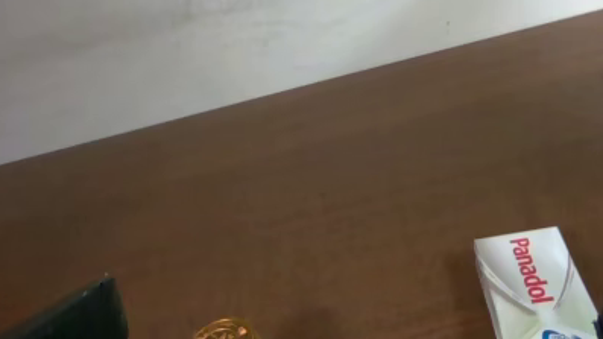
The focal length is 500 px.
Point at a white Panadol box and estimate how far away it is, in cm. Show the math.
Position in the image: (539, 303)
Edges: (496, 332), (593, 307)
Size in pixels = √((593 − 496)² + (332 − 307)²) = 100 px
Real size ≈ 4.9 cm
Distance = focal length × real size / size in pixels = 500 × 4.9 / 100 = 24.5 cm
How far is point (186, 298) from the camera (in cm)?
35.4
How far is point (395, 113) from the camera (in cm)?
52.1
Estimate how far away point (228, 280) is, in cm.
36.1
